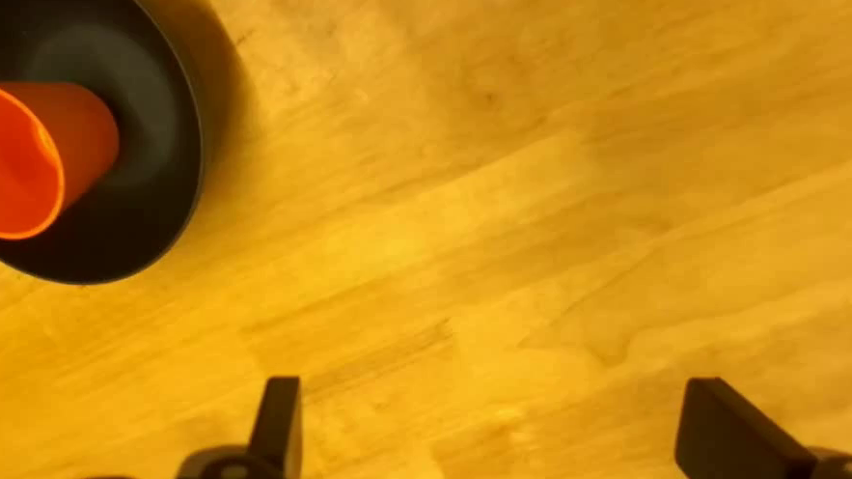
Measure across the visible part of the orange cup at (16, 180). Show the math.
Physical size ≈ 8.0 cm
Edge pixels: (16, 239), (18, 82)
Size in pixels = √((18 − 16)² + (239 − 82)²) = 157 px
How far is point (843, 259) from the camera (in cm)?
39.5
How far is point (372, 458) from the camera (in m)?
0.506
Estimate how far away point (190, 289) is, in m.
0.470
